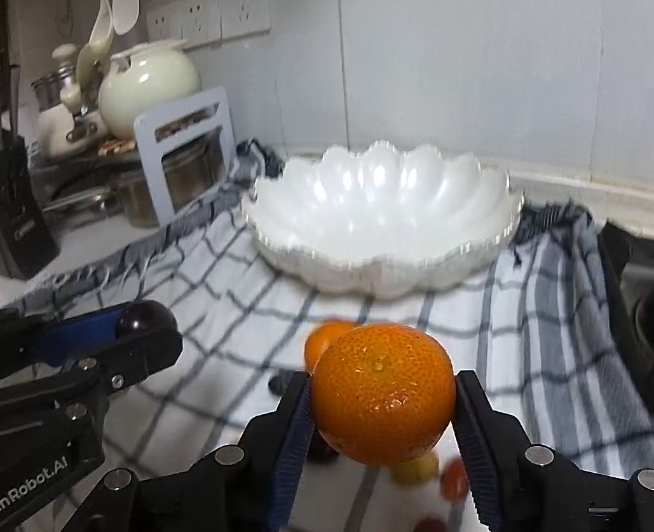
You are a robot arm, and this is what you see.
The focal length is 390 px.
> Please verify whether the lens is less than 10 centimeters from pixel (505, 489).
Yes
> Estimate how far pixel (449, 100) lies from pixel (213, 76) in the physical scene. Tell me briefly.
Just about 36.6 centimeters.
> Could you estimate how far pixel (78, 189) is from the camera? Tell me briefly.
Estimated at 64.3 centimeters.
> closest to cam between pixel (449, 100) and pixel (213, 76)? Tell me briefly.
Closer: pixel (449, 100)
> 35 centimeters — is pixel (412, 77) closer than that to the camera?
No
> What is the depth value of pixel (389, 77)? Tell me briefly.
Somewhere near 46.3 centimeters.
